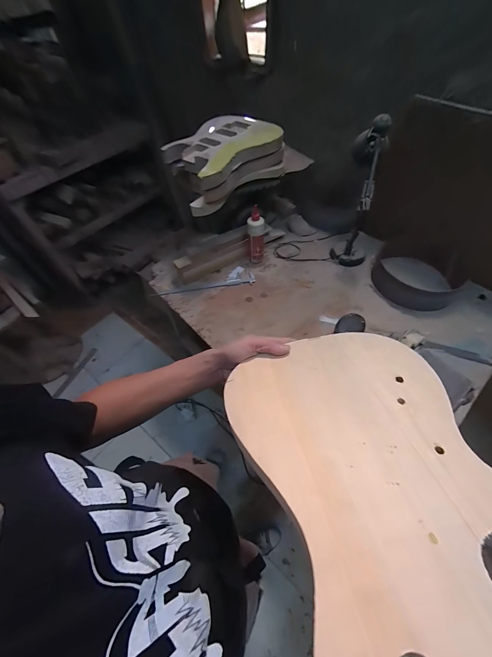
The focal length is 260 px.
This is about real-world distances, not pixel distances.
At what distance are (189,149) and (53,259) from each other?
1.209 m

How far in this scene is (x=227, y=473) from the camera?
1217 mm

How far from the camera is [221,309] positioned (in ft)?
3.204

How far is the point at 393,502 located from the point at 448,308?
89.8 centimetres

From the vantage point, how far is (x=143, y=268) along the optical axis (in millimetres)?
1577

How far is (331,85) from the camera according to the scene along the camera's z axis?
1.081 meters

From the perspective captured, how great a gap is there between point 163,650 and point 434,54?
4.468 ft

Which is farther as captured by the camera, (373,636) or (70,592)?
(373,636)

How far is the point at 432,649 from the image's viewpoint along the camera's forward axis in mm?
186

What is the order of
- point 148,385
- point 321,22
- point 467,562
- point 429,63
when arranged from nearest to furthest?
1. point 467,562
2. point 148,385
3. point 429,63
4. point 321,22

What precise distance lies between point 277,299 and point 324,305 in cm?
17.7

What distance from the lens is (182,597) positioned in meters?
0.268

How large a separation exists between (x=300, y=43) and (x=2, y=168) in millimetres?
1318

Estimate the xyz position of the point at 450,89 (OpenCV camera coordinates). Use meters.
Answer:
(0.637, -0.746, 0.809)

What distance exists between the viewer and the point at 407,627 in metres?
0.194

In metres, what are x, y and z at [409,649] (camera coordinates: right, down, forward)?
(0.118, 0.231, 0.187)

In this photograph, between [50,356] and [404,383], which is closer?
[404,383]

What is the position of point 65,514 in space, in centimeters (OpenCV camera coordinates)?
(-13.8, 14.2, 19.9)

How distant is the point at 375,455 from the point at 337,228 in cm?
108.7

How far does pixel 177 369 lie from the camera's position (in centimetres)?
42.5

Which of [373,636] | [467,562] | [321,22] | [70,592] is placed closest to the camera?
[70,592]

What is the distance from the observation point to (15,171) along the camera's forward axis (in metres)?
1.149
